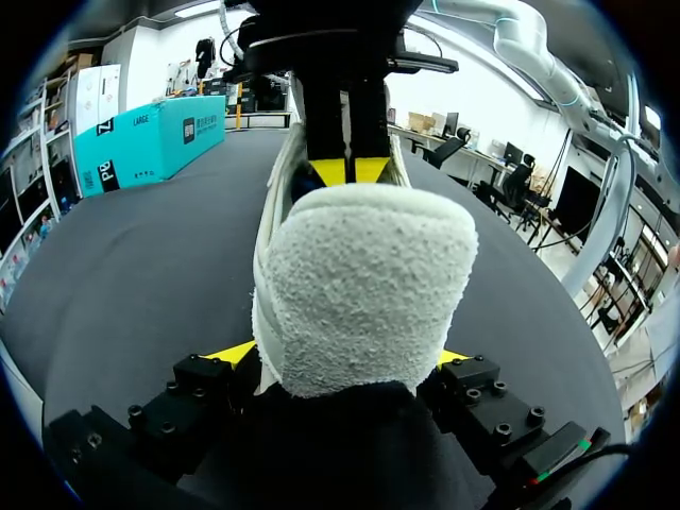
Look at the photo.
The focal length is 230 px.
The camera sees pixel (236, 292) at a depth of 6.2 inches.
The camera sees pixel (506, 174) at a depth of 114.3 inches.
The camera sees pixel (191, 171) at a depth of 13.5 inches.
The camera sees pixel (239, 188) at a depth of 11.6 inches.
